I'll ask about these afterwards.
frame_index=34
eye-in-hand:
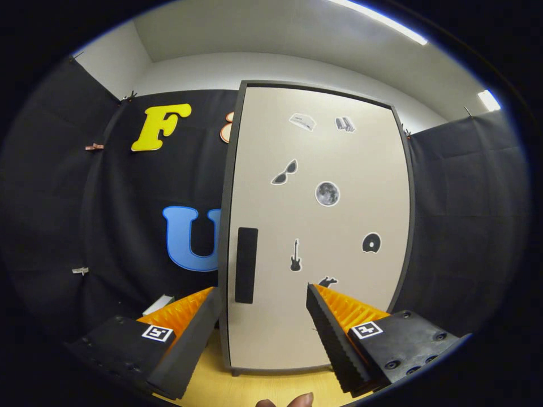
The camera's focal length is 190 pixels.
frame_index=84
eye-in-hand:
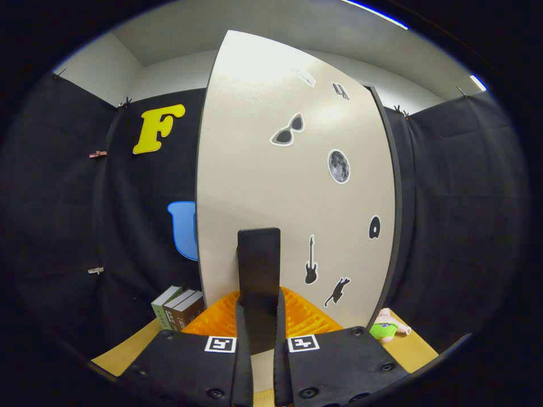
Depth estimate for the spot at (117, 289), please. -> Approx. 60.8 cm.
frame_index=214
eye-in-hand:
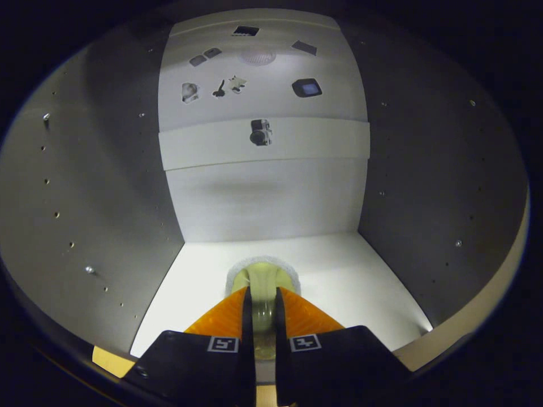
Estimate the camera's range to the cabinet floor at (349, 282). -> Approx. 21.0 cm.
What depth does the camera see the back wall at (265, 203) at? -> Approx. 28.5 cm.
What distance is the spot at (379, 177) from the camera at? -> Approx. 24.8 cm.
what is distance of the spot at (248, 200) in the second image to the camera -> Approx. 13.6 cm.
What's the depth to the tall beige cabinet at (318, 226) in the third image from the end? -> Approx. 29.3 cm.
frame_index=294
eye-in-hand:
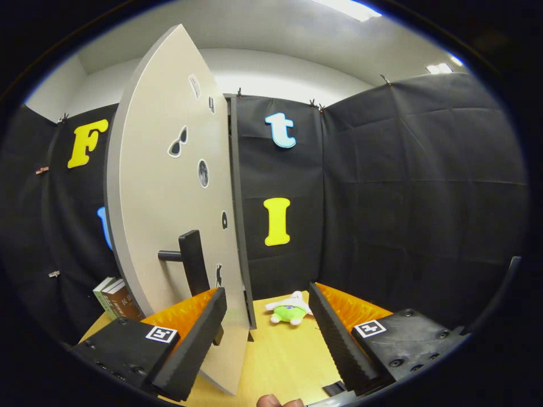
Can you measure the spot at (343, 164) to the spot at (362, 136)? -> Approx. 24.4 cm.
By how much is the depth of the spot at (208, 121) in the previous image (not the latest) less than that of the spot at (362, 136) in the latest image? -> 71.8 cm.
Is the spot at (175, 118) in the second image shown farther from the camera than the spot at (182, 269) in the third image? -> Yes.
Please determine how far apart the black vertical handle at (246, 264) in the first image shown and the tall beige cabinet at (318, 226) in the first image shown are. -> Approx. 13.8 cm.
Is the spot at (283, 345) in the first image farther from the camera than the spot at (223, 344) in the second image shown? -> Yes.
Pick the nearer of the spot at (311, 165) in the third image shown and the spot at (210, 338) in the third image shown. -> The spot at (210, 338) in the third image shown.
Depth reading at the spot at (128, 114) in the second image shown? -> Approx. 67.8 cm.
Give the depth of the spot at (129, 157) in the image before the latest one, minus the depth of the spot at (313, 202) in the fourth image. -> -106.4 cm.
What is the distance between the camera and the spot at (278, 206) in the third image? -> Approx. 28.9 cm.
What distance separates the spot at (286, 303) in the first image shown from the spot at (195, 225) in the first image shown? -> Approx. 54.9 cm.
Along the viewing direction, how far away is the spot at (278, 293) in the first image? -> Approx. 28.1 cm.
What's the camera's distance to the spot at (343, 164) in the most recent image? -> Approx. 109.9 cm.
